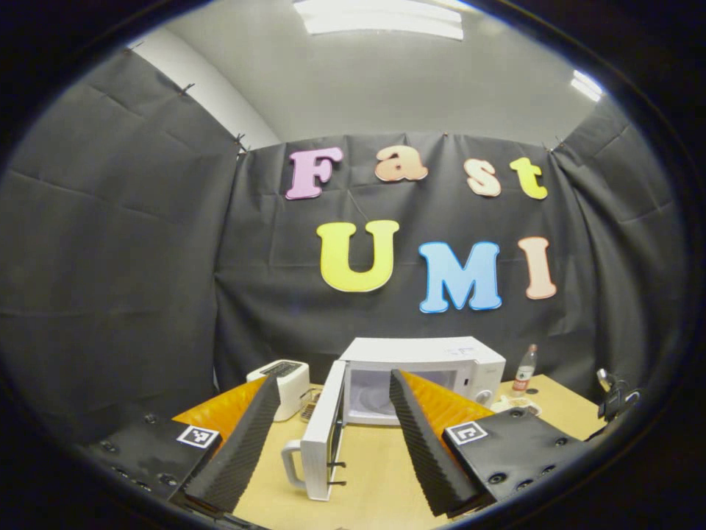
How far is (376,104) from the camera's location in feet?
6.315

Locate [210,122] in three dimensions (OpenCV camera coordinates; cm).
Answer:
(-76.4, -91.7, 89.9)

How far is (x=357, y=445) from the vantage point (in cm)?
43.3

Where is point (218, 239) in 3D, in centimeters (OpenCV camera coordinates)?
(-66.1, -14.6, 101.7)

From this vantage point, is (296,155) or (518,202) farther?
(296,155)

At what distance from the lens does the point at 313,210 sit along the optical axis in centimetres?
103.8

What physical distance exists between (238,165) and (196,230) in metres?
0.569

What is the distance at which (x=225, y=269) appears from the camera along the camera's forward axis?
985mm

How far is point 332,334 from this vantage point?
89.5 cm

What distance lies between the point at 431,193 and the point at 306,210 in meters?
0.583

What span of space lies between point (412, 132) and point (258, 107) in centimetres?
196.7

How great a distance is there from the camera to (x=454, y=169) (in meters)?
1.002

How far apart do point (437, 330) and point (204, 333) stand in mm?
992

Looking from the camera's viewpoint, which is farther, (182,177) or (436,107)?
(436,107)

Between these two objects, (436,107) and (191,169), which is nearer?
(191,169)

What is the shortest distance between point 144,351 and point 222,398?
2.750ft

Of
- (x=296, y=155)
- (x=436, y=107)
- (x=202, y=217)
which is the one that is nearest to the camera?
(x=202, y=217)

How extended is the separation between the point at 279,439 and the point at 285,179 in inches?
49.38

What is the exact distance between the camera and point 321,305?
0.925 m

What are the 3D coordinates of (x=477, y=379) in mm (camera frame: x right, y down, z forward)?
(314, 312, 454)

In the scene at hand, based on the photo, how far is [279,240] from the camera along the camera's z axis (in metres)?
1.016

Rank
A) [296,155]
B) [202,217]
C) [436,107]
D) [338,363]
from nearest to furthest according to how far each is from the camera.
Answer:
[338,363], [202,217], [296,155], [436,107]

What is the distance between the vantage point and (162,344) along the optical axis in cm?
61.8
